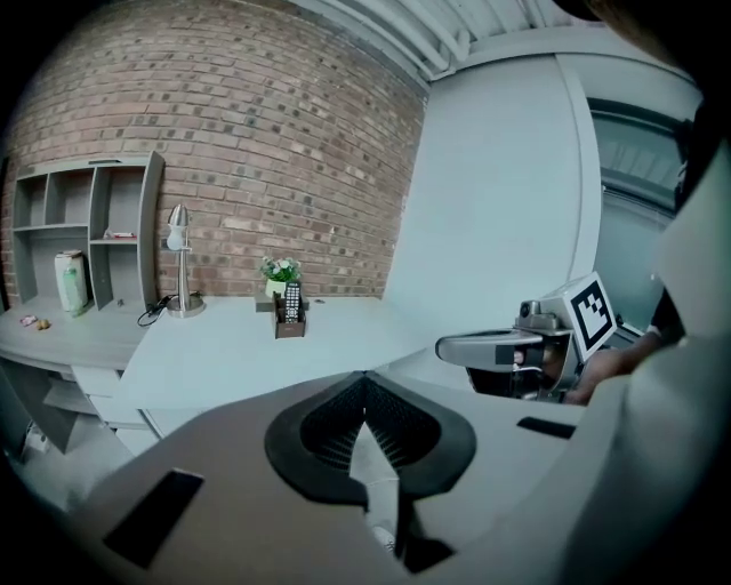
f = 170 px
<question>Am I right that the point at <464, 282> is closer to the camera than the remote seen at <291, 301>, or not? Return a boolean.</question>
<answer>false</answer>
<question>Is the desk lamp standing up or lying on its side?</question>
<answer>The desk lamp is standing upright.</answer>
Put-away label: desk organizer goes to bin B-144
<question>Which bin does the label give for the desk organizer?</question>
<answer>Bin B-144</answer>
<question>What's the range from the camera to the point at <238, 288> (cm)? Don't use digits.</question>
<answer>seventy-three centimetres</answer>
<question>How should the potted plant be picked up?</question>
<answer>Hold it gently by its pot rather than by the flowers or leaves, and keep it level.</answer>
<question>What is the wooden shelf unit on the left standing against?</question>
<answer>It is standing against the brick wall.</answer>
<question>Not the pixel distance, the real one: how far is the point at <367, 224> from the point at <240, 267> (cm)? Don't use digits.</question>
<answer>seventy-six centimetres</answer>
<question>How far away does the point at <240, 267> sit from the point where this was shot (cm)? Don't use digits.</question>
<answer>seventy-one centimetres</answer>
